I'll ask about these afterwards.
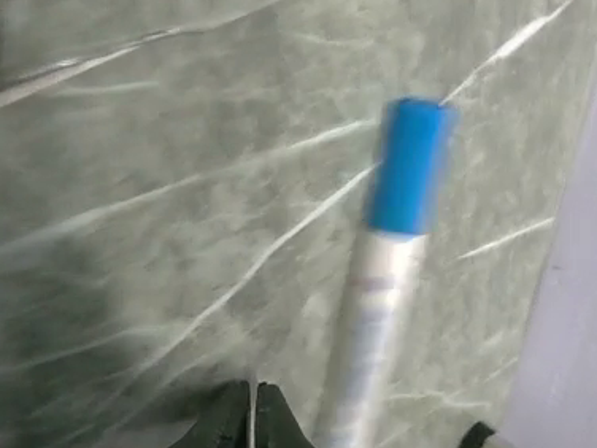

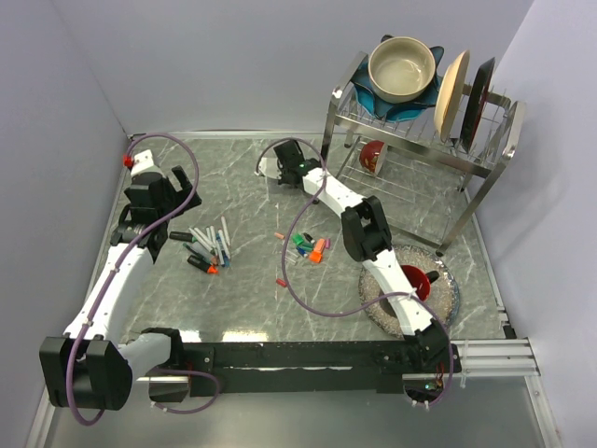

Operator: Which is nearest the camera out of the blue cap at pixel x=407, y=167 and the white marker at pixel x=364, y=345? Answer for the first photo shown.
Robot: blue cap
